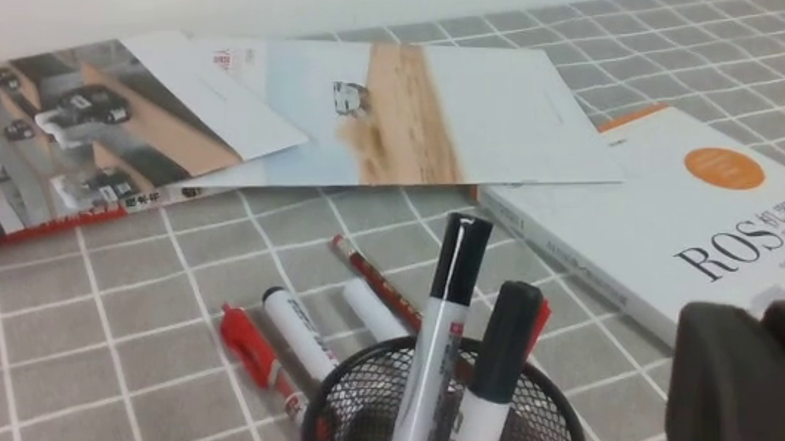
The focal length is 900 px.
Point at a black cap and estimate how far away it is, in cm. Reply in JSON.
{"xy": [468, 233], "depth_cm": 31.4}
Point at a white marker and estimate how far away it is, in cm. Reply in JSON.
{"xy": [362, 300], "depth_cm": 47.4}
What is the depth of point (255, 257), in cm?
51.4
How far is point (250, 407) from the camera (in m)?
0.422
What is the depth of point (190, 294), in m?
0.485
